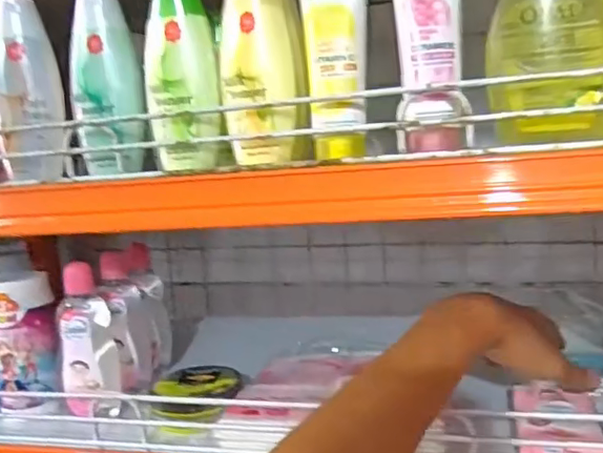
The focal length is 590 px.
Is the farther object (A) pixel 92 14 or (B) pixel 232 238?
(B) pixel 232 238

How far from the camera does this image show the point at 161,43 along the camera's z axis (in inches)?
15.55

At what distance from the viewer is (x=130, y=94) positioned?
1.386ft

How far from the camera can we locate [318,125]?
37.8 cm

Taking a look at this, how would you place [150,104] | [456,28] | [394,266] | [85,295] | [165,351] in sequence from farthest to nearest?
[394,266] → [165,351] → [85,295] → [150,104] → [456,28]

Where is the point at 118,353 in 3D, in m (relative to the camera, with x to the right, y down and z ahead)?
(-0.160, 0.111, 0.510)

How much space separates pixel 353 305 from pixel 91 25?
0.497 meters

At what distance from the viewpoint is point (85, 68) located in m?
0.413

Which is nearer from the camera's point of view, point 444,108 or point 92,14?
point 444,108

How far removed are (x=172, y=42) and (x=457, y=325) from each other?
259mm

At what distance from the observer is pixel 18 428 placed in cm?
49.7

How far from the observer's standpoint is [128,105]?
1.388 feet

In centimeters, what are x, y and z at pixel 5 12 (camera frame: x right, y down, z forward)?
(-21.1, -15.3, 41.5)

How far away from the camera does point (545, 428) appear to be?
0.390 m

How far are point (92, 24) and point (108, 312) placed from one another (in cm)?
23.3

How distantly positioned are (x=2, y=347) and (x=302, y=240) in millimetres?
376

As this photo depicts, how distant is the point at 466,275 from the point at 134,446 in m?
0.466

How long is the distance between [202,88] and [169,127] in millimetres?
35

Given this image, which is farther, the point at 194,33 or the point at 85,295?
the point at 85,295

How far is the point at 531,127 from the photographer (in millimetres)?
351

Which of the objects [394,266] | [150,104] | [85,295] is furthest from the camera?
[394,266]

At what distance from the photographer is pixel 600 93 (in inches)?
13.45

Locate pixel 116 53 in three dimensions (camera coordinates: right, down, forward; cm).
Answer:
(-13.3, -12.5, 41.9)
